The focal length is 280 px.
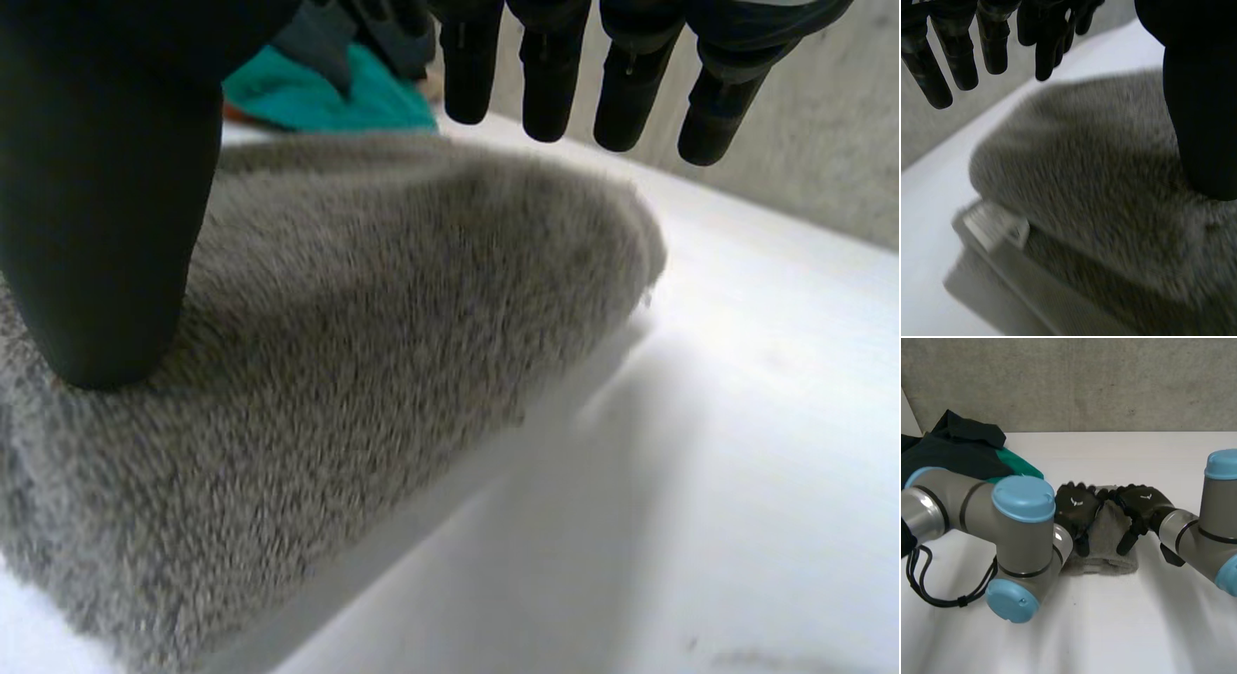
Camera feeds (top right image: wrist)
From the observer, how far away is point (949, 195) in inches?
12.82

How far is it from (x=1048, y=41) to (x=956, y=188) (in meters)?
0.234

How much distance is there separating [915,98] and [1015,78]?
0.253 m

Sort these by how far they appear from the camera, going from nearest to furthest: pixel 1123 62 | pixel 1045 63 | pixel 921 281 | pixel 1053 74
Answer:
pixel 1045 63 < pixel 921 281 < pixel 1123 62 < pixel 1053 74

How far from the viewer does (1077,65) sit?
1.928ft

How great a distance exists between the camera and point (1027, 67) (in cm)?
73.1

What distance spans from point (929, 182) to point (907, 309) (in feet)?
0.797

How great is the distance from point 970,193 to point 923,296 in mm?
127

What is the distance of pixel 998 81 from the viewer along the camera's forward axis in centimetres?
67.8

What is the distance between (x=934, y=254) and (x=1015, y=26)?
633mm

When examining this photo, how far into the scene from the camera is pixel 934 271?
213 mm

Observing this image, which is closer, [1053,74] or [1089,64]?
[1089,64]

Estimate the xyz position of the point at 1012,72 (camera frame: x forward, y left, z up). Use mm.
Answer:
(702, 146, 245)

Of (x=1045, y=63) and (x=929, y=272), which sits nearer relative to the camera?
(x=1045, y=63)

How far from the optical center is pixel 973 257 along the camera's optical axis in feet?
0.682

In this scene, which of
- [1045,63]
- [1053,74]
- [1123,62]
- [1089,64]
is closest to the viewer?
[1045,63]

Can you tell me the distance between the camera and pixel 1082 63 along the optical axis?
585mm

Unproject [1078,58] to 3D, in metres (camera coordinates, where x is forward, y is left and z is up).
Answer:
(0.649, -0.023, 0.256)

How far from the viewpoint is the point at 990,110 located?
64.9cm

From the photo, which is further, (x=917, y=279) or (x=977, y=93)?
(x=977, y=93)

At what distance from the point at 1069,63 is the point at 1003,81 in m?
0.173

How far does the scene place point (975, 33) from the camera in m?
0.623

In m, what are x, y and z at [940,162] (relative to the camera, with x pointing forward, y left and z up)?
(0.464, 0.224, 0.009)
